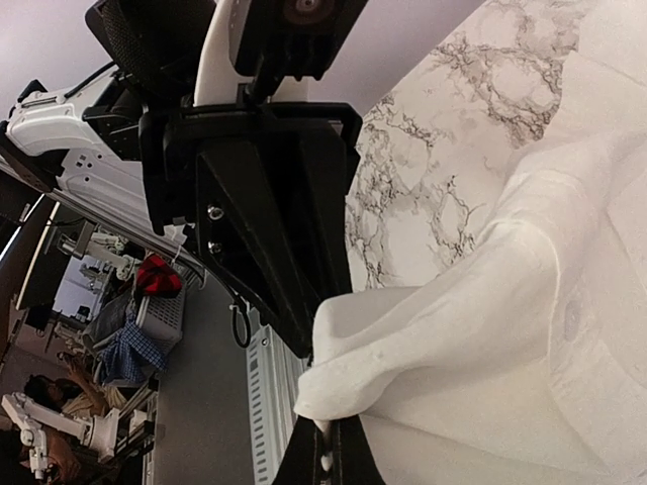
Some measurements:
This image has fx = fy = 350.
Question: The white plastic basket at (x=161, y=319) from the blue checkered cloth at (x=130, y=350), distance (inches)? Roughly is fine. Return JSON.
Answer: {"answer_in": 4}

